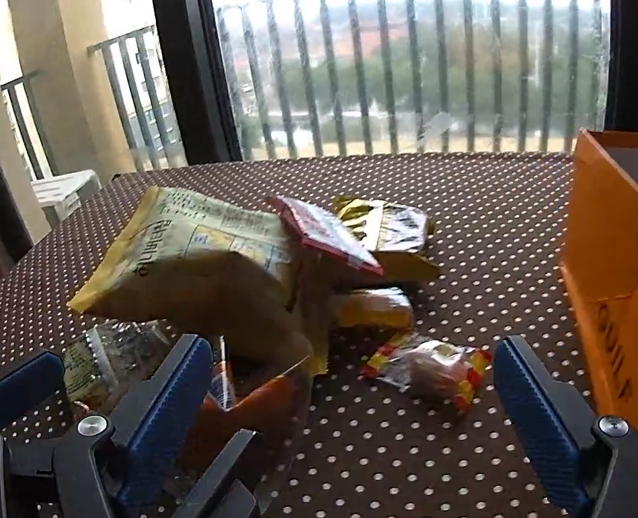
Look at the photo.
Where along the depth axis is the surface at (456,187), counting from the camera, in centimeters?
Roughly 42.5 cm.

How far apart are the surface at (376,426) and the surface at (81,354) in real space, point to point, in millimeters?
Just about 204 mm.

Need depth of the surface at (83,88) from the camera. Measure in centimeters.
201.8 cm, roughly.

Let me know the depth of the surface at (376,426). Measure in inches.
Somewhere near 8.3 in.

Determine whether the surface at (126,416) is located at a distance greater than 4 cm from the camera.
yep

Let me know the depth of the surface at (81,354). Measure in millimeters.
Somewhere near 253 mm.

